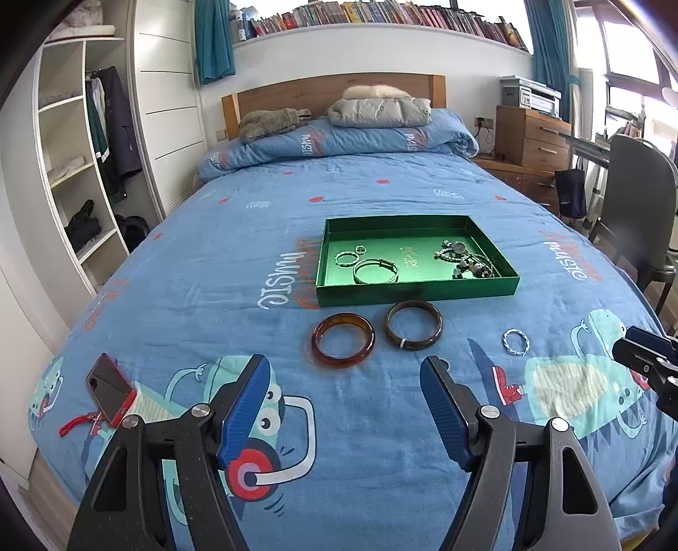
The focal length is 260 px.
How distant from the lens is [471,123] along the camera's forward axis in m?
1.491

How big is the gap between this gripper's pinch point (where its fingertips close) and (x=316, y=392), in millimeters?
158

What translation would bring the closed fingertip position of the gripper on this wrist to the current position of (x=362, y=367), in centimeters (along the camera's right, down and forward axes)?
(2.1, 5.3, 15.1)

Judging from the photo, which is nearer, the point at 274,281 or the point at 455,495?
the point at 455,495

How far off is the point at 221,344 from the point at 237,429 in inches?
11.14

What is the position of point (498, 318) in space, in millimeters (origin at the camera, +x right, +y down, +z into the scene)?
(208, 41, 309)

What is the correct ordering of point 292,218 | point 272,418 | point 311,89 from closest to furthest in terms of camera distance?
point 272,418 → point 292,218 → point 311,89

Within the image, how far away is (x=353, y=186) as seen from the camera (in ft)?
2.541

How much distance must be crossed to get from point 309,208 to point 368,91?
1051 millimetres

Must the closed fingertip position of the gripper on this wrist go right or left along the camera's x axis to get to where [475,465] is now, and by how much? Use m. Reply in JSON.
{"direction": "right", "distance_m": 0.039}

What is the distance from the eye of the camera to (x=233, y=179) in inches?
43.07

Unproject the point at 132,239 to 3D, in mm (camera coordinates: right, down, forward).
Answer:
(-1219, -282, 1116)

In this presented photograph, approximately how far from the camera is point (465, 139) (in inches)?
46.00

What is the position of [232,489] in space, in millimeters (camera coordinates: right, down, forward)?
(-109, 197, 181)

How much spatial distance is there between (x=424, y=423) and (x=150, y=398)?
13.52 inches

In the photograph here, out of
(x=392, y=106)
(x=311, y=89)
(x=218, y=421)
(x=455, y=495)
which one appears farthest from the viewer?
(x=311, y=89)

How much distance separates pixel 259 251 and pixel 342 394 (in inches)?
13.63

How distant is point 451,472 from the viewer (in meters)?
0.180

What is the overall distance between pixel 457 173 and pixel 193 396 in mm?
1084

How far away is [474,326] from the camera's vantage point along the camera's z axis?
0.992 feet

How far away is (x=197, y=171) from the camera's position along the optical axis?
121.8 centimetres

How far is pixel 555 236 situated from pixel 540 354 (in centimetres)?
40.8

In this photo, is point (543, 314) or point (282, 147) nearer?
point (543, 314)

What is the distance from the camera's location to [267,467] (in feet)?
0.667

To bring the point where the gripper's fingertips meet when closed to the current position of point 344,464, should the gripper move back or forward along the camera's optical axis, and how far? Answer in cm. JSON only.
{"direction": "forward", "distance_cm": 7.3}

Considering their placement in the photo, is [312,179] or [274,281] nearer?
[274,281]

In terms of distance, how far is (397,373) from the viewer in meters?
0.270
